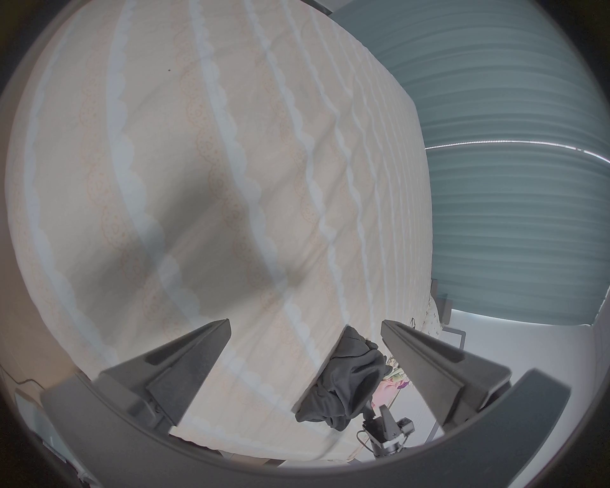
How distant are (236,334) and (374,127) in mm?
400

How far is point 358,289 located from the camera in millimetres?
258

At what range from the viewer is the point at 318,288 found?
19.0 cm

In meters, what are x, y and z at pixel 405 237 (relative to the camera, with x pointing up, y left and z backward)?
(0.020, -0.302, -0.443)

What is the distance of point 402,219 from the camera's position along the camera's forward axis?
406mm

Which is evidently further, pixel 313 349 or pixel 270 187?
pixel 313 349

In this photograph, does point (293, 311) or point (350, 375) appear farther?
point (350, 375)

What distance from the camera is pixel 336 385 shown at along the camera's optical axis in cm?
19.4

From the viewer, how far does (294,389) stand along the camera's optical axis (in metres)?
0.18

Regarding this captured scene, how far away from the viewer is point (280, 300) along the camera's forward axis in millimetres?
153

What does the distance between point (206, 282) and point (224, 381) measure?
97mm

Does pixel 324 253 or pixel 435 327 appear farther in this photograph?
pixel 435 327

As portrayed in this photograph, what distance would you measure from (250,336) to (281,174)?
0.15m

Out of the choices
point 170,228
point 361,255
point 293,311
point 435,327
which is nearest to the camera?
point 170,228

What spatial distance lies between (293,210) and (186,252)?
99 millimetres

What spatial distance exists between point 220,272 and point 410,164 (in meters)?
0.65

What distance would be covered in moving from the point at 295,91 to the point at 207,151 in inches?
4.96

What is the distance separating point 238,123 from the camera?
4.30 inches

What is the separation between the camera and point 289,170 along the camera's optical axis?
0.15m

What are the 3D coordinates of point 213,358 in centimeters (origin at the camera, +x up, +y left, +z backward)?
(-6.2, 4.9, -7.2)

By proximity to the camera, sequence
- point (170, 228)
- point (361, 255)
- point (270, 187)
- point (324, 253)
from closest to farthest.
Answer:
point (170, 228) < point (270, 187) < point (324, 253) < point (361, 255)

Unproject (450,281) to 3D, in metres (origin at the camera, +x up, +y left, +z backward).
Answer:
(-0.390, -1.555, -1.369)

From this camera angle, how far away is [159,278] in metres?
0.09
